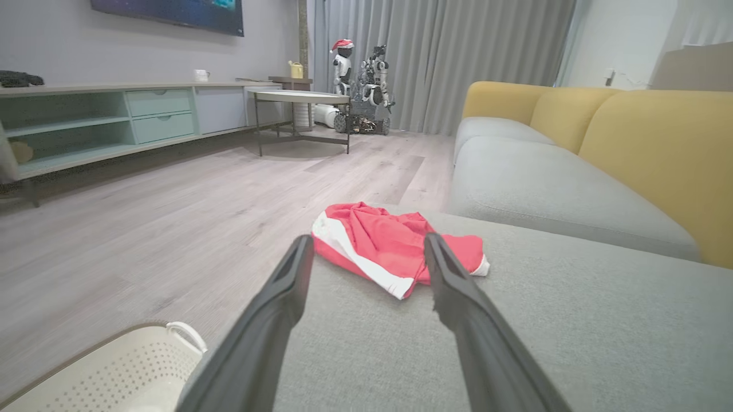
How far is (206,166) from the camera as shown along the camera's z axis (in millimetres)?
1887

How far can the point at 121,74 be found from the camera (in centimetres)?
167.5

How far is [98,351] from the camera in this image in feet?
1.56

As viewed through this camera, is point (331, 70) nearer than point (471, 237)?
No

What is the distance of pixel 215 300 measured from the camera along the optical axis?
0.81 m

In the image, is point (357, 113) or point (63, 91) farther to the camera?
point (357, 113)

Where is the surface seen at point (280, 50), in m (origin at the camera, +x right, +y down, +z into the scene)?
(-0.947, -1.855, 3.046)

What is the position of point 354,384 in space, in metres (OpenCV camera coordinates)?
(-0.010, 0.144, 0.239)

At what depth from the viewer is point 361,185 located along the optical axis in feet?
5.74

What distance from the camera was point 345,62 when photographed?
346.3cm

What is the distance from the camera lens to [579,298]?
0.33 meters

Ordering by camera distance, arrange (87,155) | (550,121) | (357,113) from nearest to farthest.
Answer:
(87,155) → (550,121) → (357,113)

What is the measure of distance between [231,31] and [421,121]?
241.3 cm

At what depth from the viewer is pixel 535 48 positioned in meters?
3.11

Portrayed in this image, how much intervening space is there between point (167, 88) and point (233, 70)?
0.99m

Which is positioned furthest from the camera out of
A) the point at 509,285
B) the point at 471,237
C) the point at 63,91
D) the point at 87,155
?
the point at 87,155

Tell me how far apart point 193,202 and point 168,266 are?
21.40 inches

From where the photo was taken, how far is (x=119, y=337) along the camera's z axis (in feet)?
1.64

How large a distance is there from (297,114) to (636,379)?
3.36 meters

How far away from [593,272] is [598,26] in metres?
2.96

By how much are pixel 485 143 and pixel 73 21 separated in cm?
226.1

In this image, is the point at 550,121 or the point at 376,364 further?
the point at 550,121

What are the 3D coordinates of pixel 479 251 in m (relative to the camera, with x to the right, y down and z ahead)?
(0.150, 0.045, 0.374)
